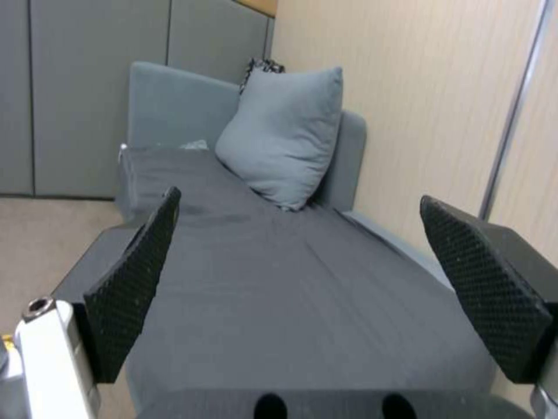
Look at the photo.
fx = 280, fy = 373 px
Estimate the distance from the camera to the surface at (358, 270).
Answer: I'd say 0.684 m.
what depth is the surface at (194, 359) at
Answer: The camera is 0.364 m from the surface at (194, 359).
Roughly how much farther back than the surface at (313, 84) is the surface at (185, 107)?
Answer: The surface at (185, 107) sits 0.317 m further back.
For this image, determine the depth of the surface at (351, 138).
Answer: The depth is 1.026 m.
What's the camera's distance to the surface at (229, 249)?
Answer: Its depth is about 0.615 m.
